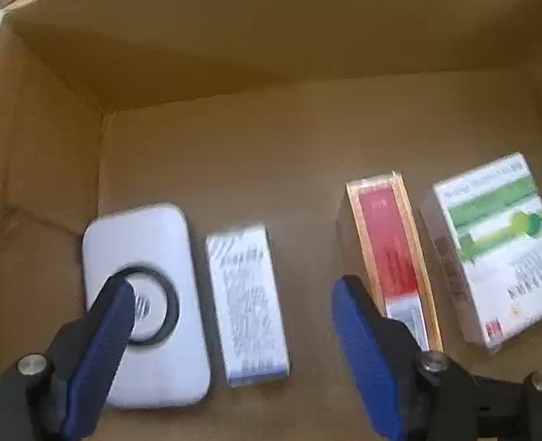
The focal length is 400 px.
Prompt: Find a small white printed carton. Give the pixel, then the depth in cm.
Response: (x=248, y=306), 17.7 cm

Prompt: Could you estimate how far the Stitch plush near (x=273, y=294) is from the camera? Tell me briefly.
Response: I can't see the Stitch plush here.

